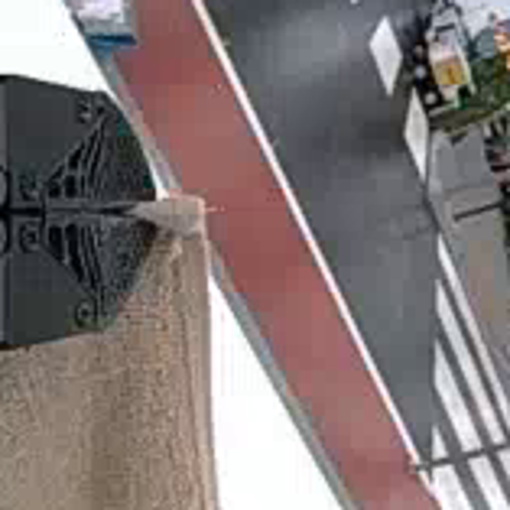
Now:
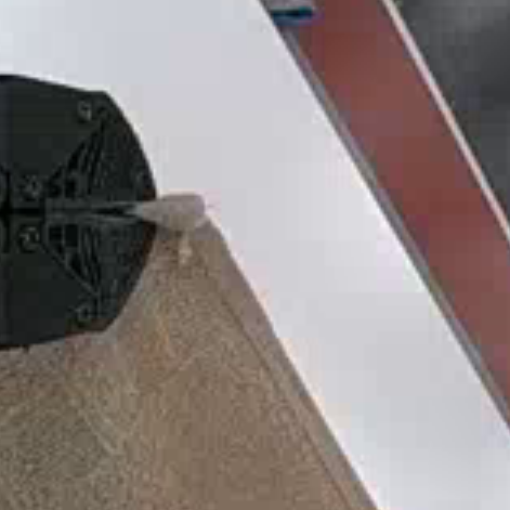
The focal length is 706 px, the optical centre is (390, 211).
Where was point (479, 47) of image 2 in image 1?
[305, 94]
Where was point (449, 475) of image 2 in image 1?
[216, 431]
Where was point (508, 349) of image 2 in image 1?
[321, 385]
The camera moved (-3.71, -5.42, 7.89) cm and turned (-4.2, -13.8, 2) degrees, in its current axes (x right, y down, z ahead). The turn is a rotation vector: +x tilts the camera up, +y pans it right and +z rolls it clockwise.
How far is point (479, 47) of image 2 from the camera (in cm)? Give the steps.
Match in image 1: (305, 94)
Lens distortion: small
Corrected for the turn = (305, 94) rotated by (4.2, 13.8, -2) degrees = (471, 40)
Parallax in x = 471 − 479 = -8 px, too small to triangulate
Depth by eye ≈ 394.0 cm
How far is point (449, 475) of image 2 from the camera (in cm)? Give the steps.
Match in image 1: (216, 431)
Lens distortion: small
Corrected for the turn = (216, 431) rotated by (4.2, 13.8, -2) degrees = (398, 373)
Parallax in y = 373 − 475 = -102 px
Pixels from centre = 373 − 211 = 162 px
Depth = (focal length × move down − pixels from centre × move ahead) ÷ parallax = (706 × (-5.42) − 162 × 7.89) ÷ (-102) = (-3826.52 − 1278.18) ÷ (-102) = -5104.7 ÷ (-102) = 50.0 cm
